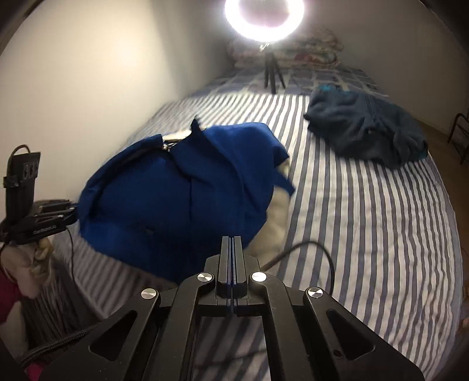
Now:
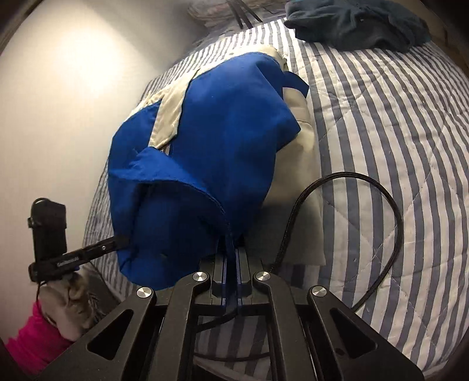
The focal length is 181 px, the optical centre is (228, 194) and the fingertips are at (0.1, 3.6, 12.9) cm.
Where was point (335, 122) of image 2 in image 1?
[304, 228]
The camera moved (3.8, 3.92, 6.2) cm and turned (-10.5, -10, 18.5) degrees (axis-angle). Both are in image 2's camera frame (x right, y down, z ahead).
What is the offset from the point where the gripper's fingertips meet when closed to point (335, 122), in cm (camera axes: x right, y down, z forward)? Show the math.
Same point in image 1: (304, 228)
Lens distortion: too large to triangulate
Depth: about 15.2 cm
Right of the camera: about 10.9 cm
Down from the camera: about -7.4 cm
Offset = (right, down, depth) - fingertips = (10.9, -7.4, 15.2) - (0.1, 3.6, 12.9) = (10.8, -11.0, 2.3) cm
If I closed now, would that point be between the fingertips? no
